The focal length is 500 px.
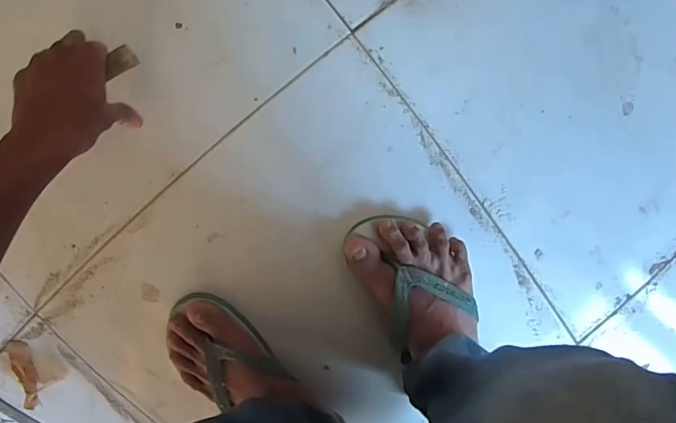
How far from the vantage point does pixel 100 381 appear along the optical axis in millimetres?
577

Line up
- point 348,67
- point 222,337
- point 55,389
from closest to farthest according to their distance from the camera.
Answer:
point 348,67
point 222,337
point 55,389

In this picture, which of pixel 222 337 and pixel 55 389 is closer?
pixel 222 337

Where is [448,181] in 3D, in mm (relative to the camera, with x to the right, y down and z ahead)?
(117, -31, 520)

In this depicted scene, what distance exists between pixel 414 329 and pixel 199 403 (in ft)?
0.996

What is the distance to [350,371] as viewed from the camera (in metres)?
0.586

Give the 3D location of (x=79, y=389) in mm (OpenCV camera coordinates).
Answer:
(-346, 245, 578)

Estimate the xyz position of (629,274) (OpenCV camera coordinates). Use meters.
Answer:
(0.391, 0.092, 0.591)

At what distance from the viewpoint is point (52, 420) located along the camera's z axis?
0.591 m

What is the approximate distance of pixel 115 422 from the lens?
0.599 m

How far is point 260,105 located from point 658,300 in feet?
1.978

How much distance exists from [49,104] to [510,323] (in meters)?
0.553

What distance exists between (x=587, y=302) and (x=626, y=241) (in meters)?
0.094

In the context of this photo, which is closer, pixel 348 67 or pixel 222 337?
pixel 348 67

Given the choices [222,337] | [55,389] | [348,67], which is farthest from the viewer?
[55,389]

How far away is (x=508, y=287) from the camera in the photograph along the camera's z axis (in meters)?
0.572

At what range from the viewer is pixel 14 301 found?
1.741ft

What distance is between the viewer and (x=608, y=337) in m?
0.622

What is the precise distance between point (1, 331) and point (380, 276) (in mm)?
504

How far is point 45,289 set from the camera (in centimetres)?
52.6

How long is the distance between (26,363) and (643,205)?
2.729ft

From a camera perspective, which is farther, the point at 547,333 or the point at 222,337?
the point at 547,333

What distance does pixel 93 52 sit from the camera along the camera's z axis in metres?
0.381
